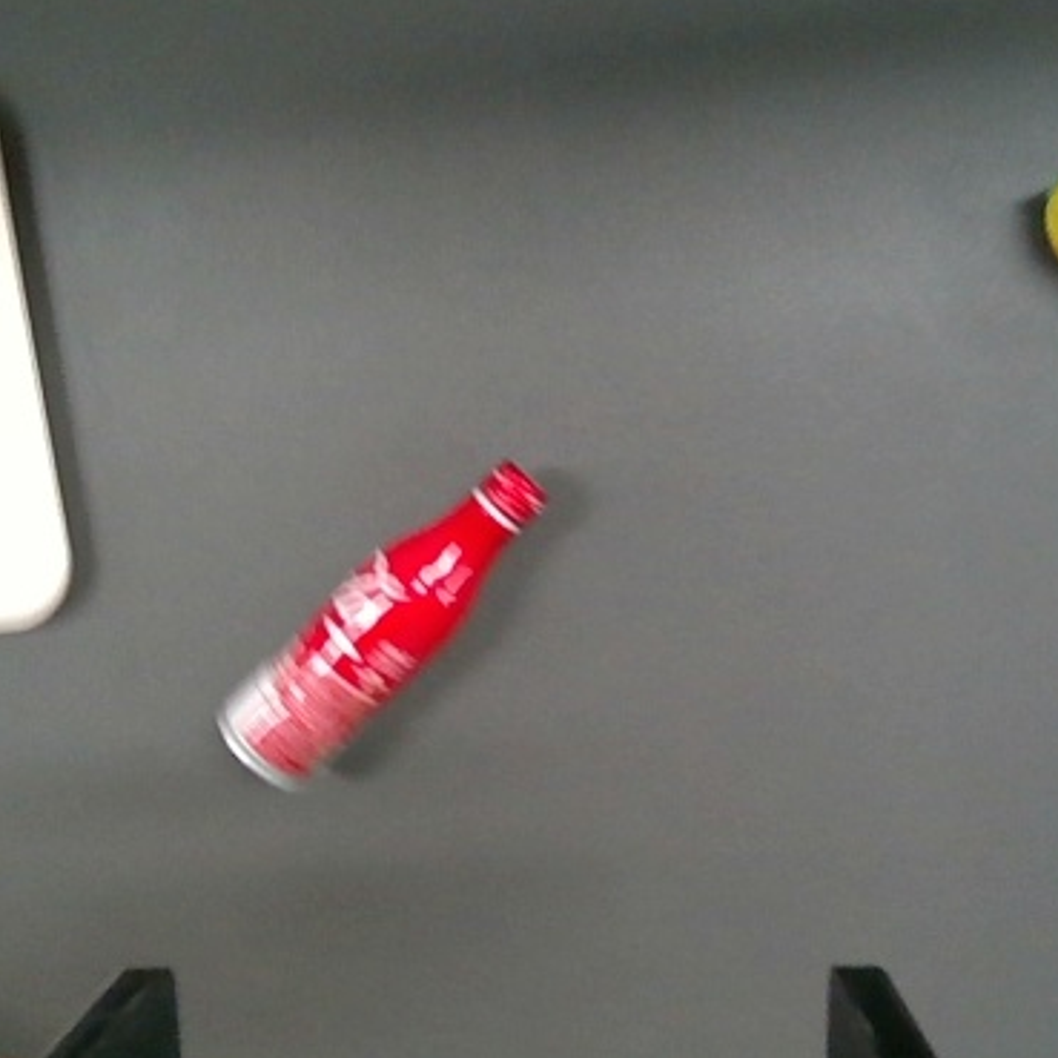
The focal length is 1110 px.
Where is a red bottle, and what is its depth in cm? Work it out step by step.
Location: (397, 609)
Endpoints: (247, 762), (528, 480)
Apparent span = sqrt((528 - 247)^2 + (762 - 480)^2) = 398 px
True span: about 18.6 cm
Distance from the camera = focal length * true span / apparent span = 1110 * 18.6 / 398 = 51.9 cm
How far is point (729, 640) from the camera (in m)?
0.541
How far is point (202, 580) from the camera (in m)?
0.555
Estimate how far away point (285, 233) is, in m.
0.529
